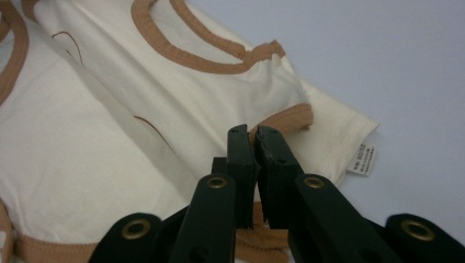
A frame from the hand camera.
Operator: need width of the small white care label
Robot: 1.2 cm.
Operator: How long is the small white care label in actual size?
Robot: 2.0 cm.
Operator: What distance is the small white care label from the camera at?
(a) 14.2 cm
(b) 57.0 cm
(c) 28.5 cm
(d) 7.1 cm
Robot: a
